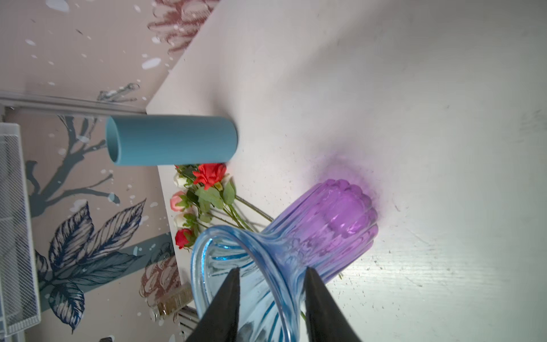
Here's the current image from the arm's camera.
<question>If the blue vase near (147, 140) and the red rose near (211, 172) swapped places, would the blue vase look bigger to the camera afterward?</question>
<answer>No.</answer>
<question>Is the blue vase farther from the right or left edge of the photo?</question>
<answer>Right.</answer>
<question>Would the blue vase sit on the left once the photo is rotated through 180 degrees?</question>
<answer>No.</answer>
